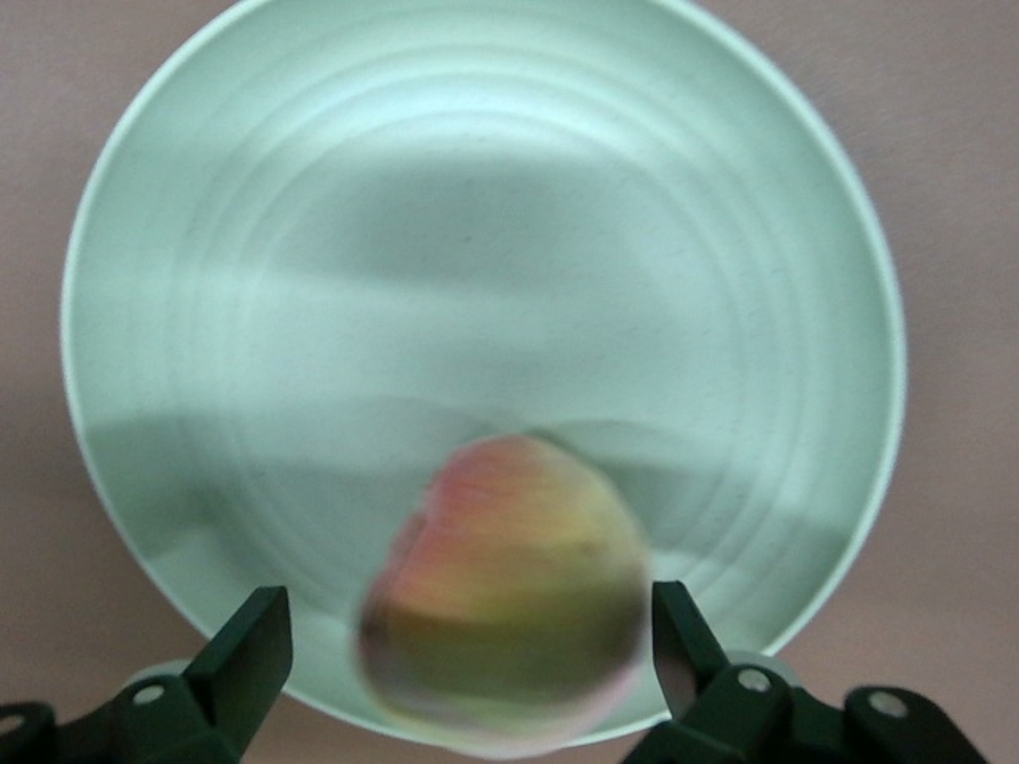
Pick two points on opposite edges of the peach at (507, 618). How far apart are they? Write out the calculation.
Physical span ≈ 7.6 cm
Edge pixels: (440, 727), (598, 472)
Apparent span = √((598 - 440)² + (727 - 472)²) = 300 px
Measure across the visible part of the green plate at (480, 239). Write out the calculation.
Physical span ≈ 22.4 cm
Edge pixels: (66, 379), (905, 379)
Apparent span = 905 - 66 = 839 px
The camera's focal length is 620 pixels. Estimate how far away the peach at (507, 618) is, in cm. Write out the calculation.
Depth = focal length · physical span / apparent span = 620 · 7.6 / 300 = 15.7 cm
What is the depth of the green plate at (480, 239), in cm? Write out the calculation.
Depth = focal length · physical span / apparent span = 620 · 22.4 / 839 = 16.6 cm
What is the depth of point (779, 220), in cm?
14.9
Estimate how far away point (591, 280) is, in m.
0.166
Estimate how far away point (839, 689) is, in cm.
20.0
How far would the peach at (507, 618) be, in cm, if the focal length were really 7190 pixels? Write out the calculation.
Depth = focal length · physical span / apparent span = 7190 · 7.6 / 300 = 182.1 cm
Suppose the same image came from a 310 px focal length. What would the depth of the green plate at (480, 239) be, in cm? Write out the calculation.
Depth = focal length · physical span / apparent span = 310 · 22.4 / 839 = 8.3 cm
